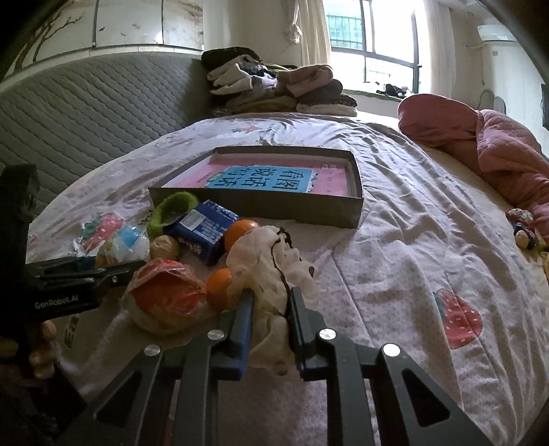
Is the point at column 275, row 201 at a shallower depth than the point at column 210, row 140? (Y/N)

Y

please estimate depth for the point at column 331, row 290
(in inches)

about 6.4 inches

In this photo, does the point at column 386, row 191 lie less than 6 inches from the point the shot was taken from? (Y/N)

N

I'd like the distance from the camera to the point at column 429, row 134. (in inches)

about 22.8 inches

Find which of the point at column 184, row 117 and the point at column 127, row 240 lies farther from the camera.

the point at column 184, row 117

